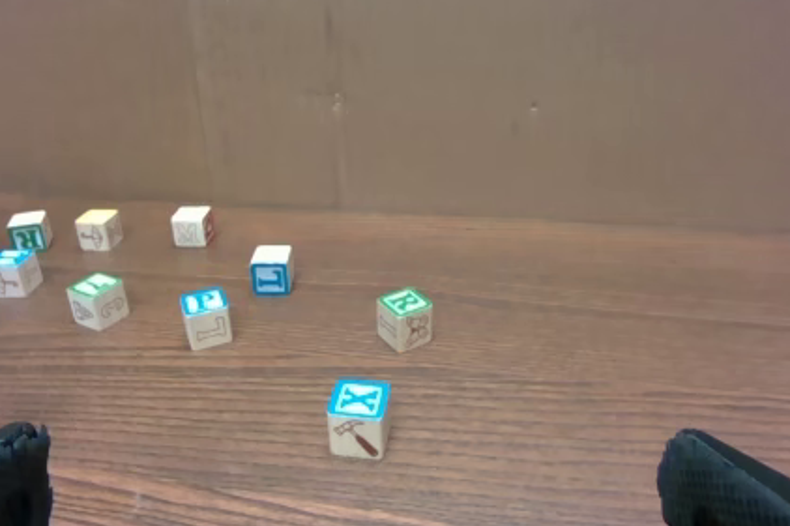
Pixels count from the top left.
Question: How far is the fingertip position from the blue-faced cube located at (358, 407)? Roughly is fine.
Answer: Looks like 0.24 metres.

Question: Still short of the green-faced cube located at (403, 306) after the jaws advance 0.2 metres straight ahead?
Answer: Yep

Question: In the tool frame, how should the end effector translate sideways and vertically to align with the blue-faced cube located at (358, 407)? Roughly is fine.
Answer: To line the gripper up with the blue-faced cube located at (358, 407) in its own frame, it should move 0.01 metres left and 0.15 metres down.

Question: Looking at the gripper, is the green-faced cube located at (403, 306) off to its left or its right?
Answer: Right for the green-faced cube located at (403, 306).

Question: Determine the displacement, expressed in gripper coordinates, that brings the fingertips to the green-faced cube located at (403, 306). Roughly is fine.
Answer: It's 0.02 metres right, 0.15 metres down and 0.29 metres forward.

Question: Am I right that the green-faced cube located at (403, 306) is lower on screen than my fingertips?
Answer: Nope.

